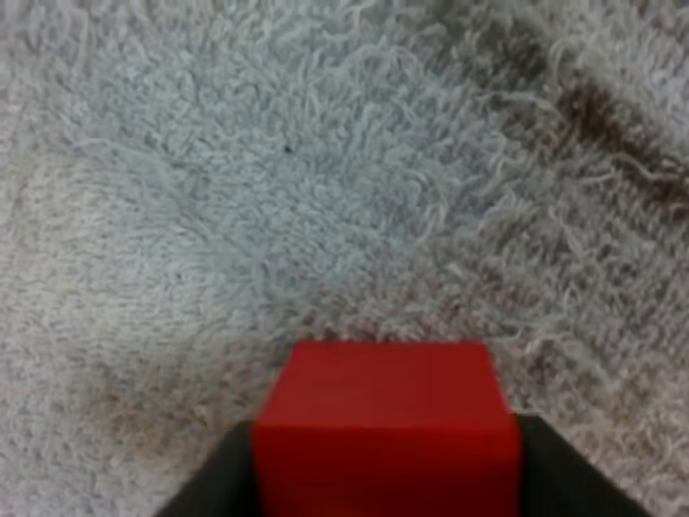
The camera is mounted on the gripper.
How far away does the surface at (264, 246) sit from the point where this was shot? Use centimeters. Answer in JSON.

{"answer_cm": 13.2}

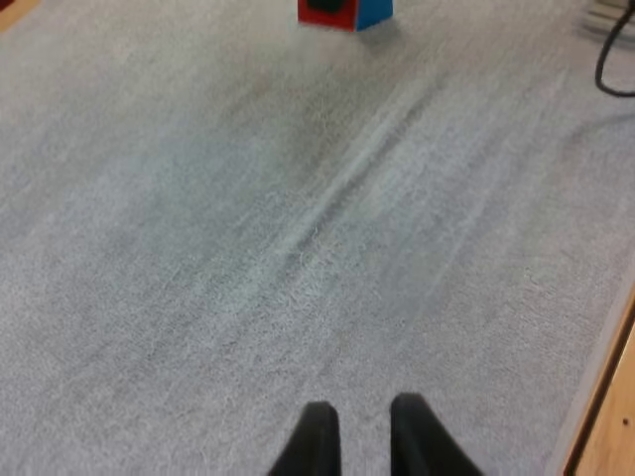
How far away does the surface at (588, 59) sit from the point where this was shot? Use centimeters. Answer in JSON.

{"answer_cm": 35.7}

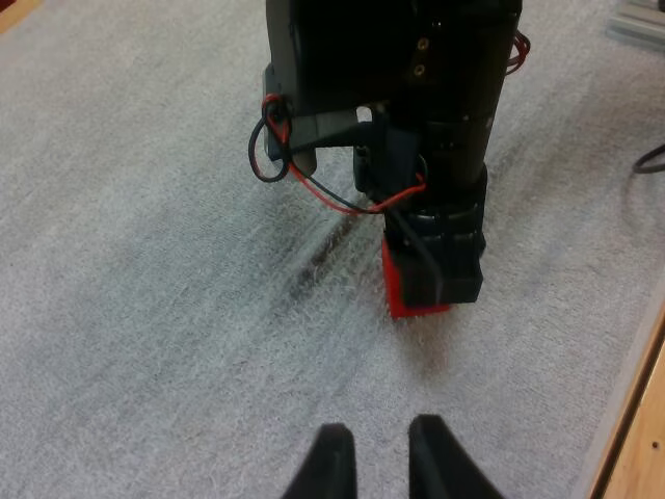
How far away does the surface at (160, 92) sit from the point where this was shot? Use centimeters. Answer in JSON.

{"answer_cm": 34.9}

